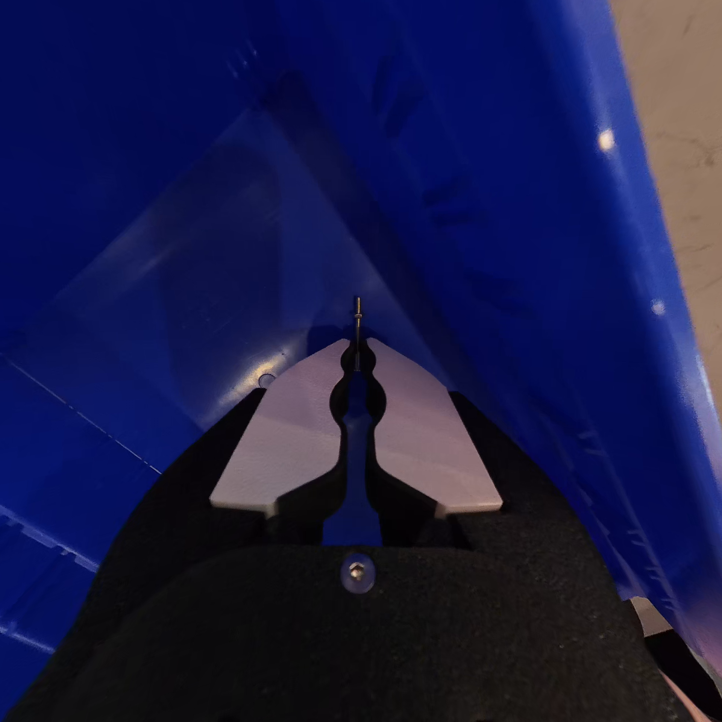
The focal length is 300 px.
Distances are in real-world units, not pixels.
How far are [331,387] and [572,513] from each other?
0.221 ft

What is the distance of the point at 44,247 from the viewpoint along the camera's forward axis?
0.342ft

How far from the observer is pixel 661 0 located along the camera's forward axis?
0.10 meters

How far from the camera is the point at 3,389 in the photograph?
0.455 feet

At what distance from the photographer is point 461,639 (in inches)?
1.68

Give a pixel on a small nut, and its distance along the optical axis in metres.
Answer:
(357, 314), 0.139 metres

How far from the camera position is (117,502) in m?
0.15

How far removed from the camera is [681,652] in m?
0.28

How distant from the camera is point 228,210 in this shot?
0.407 ft

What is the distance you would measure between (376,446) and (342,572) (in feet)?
0.10

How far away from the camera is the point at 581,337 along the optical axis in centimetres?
5.5

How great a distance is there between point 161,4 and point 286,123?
0.176 feet

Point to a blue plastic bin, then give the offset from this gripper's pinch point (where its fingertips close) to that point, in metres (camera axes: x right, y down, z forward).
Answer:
(488,195), offset (0.023, -0.021, -0.091)

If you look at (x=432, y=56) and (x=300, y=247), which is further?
(x=300, y=247)

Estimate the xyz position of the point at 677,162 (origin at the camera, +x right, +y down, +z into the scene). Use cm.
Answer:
(12.5, -7.8, 11.9)

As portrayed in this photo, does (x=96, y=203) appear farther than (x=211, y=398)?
No

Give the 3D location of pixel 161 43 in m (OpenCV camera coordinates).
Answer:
(-0.046, -0.073, 0.070)
